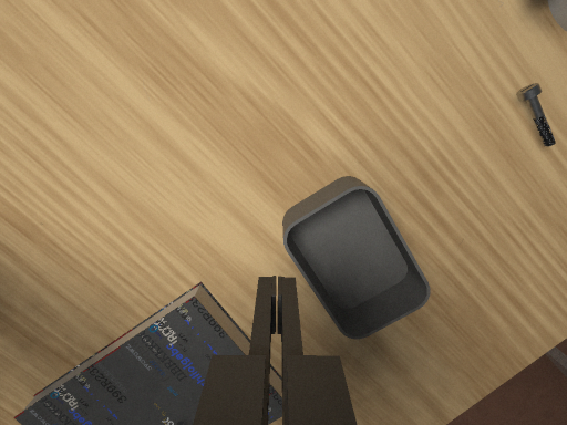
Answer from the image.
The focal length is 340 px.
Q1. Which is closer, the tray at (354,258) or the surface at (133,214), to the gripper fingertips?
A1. The tray

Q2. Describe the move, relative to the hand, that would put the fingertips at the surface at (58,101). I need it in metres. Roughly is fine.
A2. 0.17 m left, then 0.09 m up, then 0.13 m forward

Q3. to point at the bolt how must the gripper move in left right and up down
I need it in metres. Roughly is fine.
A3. 0.20 m right, then 0.09 m up

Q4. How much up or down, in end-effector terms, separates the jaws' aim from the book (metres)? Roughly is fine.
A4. 0.13 m down

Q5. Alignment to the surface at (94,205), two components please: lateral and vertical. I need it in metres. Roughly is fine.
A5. 0.15 m left, then 0.01 m up

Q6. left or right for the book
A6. Left

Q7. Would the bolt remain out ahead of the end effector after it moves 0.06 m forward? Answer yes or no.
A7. Yes

